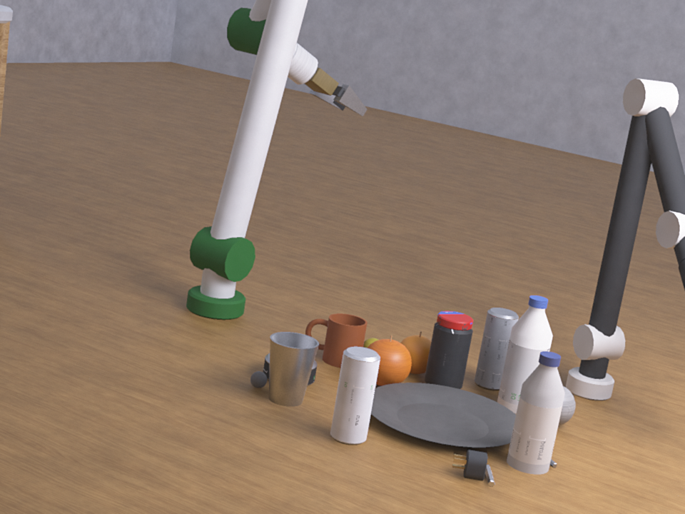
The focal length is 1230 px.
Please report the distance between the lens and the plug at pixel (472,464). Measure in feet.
Roughly 5.6ft from the viewpoint.
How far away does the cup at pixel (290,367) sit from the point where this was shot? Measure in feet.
6.1ft, roughly.
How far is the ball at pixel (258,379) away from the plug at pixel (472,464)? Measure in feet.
I'd say 1.3ft.
